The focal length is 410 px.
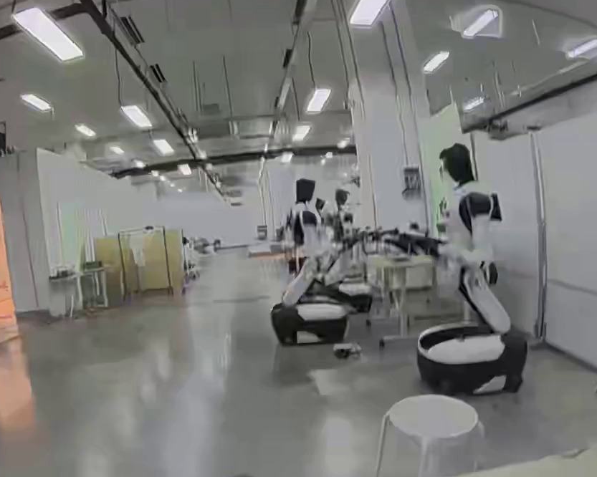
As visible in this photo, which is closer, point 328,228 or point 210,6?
point 328,228

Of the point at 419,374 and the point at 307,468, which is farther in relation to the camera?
the point at 419,374

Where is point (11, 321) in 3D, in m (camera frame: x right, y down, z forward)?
(-4.866, 1.265, 5.663)

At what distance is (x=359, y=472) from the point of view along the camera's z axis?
64.26 inches

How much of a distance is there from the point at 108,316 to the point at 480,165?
17.979 ft

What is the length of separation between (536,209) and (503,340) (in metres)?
1.404

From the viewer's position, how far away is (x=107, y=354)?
12.226 ft

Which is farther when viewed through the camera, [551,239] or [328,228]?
[328,228]

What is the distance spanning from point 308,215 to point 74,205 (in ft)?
17.427

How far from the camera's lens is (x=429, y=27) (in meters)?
7.263

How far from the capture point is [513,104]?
29.267 ft

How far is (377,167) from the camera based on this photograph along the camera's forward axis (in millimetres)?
5864

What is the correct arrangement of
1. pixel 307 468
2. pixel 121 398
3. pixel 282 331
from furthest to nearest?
1. pixel 282 331
2. pixel 121 398
3. pixel 307 468

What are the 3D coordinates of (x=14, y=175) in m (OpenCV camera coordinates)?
(-4.676, -1.296, 5.748)

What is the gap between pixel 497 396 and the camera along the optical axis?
7.465ft

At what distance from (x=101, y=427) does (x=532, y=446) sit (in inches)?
97.48

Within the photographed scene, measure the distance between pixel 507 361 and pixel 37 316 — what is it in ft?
22.012

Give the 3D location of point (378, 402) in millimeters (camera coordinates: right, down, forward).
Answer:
(531, 990, 2387)

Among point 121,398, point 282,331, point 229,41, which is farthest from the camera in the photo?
point 229,41

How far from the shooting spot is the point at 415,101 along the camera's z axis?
230.39 inches

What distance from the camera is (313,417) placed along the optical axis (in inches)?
87.72

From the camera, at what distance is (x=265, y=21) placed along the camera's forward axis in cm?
686.6

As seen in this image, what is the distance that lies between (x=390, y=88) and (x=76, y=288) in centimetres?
606.0
